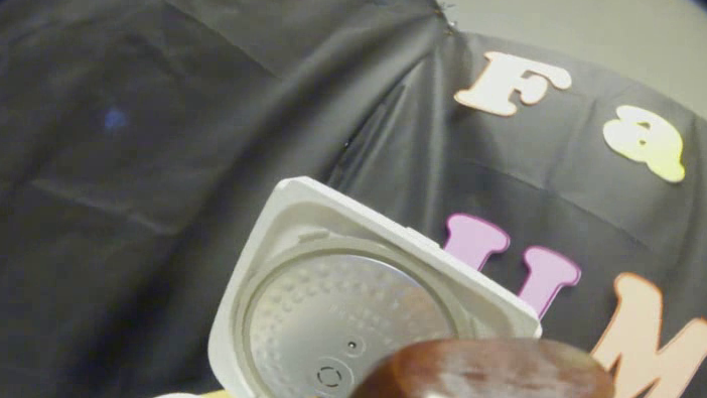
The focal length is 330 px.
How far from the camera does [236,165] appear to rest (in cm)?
57.0

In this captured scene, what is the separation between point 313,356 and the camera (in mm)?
202

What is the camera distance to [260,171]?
0.624 metres

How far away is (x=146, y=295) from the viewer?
1.599 ft

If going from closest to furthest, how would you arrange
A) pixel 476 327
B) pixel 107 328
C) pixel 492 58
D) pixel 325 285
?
pixel 476 327 → pixel 325 285 → pixel 107 328 → pixel 492 58

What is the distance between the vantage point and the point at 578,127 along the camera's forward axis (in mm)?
693

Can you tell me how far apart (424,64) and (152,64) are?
69.8cm

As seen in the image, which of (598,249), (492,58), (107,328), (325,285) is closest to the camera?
(325,285)

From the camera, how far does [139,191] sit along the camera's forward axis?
1.444 feet

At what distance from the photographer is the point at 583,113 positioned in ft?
2.311

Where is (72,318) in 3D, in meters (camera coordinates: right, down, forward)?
(-0.491, 0.193, 0.365)

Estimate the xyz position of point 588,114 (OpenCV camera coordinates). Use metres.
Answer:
(0.633, -0.313, 0.698)

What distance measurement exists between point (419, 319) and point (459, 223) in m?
0.571

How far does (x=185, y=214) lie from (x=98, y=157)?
7.93 inches

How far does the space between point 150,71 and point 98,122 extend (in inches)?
4.50

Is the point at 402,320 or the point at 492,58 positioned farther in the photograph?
the point at 492,58

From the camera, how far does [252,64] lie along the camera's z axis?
0.517 meters

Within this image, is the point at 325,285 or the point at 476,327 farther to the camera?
the point at 325,285

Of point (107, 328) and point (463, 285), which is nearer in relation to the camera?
point (463, 285)

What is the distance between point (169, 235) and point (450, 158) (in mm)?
669

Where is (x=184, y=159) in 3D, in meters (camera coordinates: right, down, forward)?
(-0.275, -0.088, 0.488)

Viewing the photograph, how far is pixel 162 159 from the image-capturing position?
457mm

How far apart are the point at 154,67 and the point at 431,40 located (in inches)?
29.80
